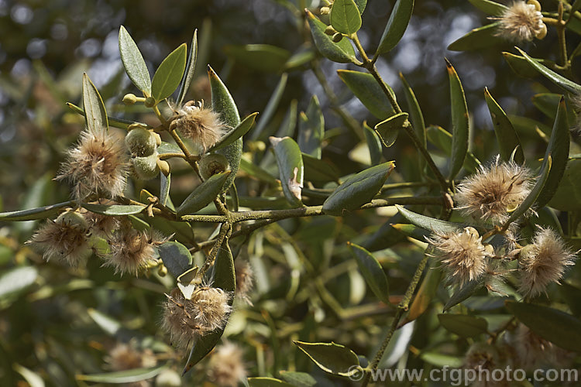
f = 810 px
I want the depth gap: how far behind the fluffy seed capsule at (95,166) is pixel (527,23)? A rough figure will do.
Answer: roughly 0.06 metres
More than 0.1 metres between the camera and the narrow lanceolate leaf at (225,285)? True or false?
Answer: true
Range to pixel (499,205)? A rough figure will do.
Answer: roughly 0.29 metres
